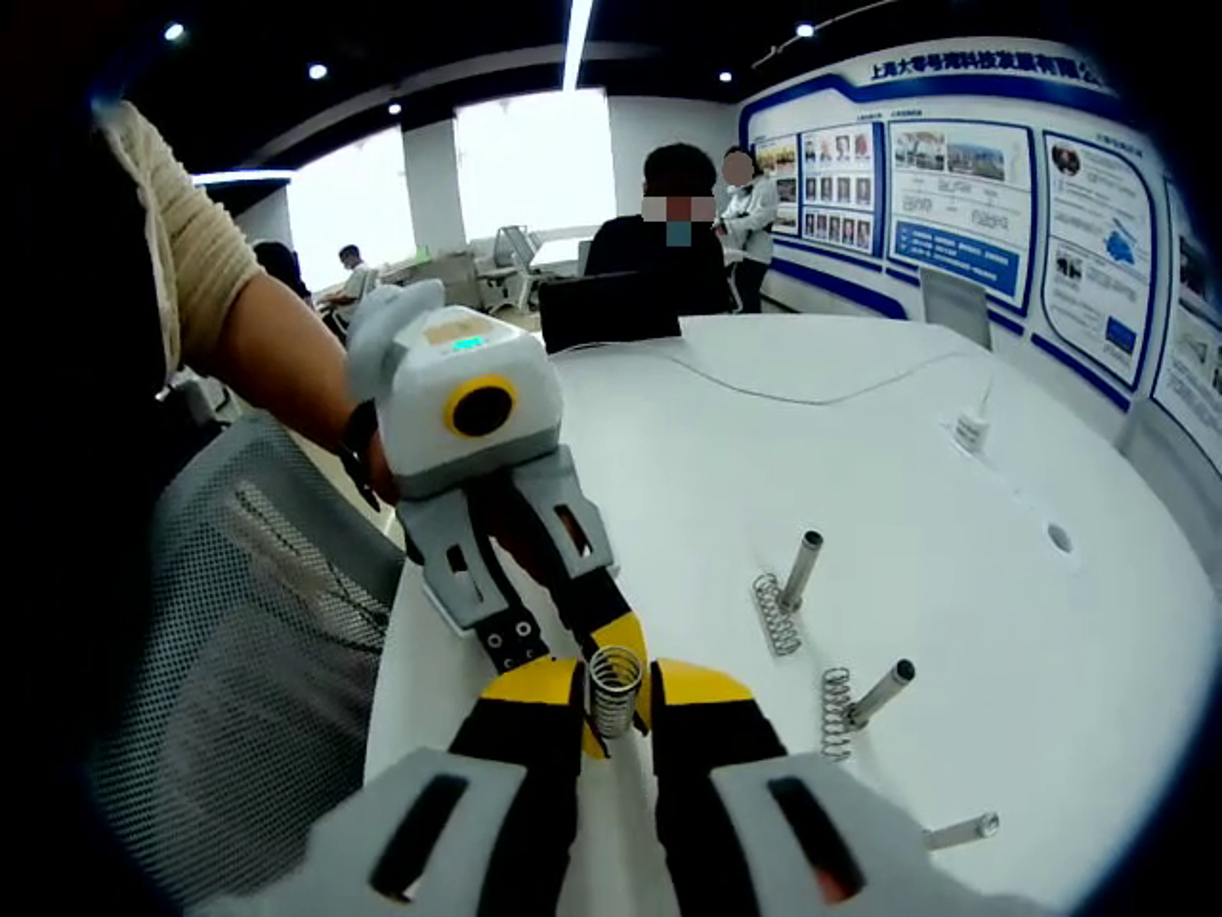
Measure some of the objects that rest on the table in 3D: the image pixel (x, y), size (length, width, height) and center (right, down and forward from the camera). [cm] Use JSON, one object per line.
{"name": "metal rod", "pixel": [902, 673], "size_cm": [1.2, 1.2, 5.8], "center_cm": [12.4, 11.3, 13.3]}
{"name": "metal rod", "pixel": [810, 545], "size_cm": [1.3, 1.1, 5.7], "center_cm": [10.7, 6.7, 20.3]}

